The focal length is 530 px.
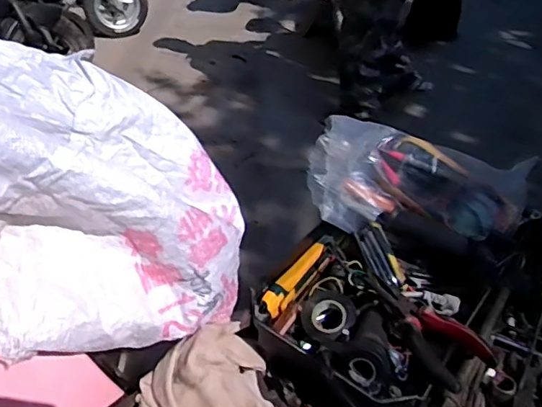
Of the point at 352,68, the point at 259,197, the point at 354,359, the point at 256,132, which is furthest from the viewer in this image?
the point at 256,132

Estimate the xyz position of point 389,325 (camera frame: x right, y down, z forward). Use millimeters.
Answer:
(131, 134, 599)

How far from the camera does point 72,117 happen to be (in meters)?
0.49

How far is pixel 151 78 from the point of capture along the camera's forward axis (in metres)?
2.58

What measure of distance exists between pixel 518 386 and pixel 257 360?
285 millimetres

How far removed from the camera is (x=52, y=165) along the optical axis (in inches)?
17.27

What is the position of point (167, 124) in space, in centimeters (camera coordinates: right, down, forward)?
(-10.9, -8.3, 55.3)

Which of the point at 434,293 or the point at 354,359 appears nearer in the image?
the point at 354,359

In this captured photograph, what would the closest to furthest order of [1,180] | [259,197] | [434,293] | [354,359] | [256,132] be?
[1,180]
[354,359]
[434,293]
[259,197]
[256,132]

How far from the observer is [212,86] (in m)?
2.59

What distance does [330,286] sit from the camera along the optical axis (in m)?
0.66

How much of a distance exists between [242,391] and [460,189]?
360 mm

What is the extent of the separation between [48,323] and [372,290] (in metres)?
0.35

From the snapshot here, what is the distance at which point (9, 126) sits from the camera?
1.378 feet

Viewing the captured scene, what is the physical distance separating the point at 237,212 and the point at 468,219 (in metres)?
0.29

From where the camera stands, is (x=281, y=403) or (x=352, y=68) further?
(x=352, y=68)

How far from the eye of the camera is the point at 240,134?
7.587 feet

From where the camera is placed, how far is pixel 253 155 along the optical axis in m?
2.13

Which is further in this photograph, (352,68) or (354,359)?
(352,68)

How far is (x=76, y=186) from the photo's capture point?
0.46 m

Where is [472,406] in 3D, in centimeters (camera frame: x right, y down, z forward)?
(21.6, 21.7, 58.9)

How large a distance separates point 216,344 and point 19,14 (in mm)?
1931

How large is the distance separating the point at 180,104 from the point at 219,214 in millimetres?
1941
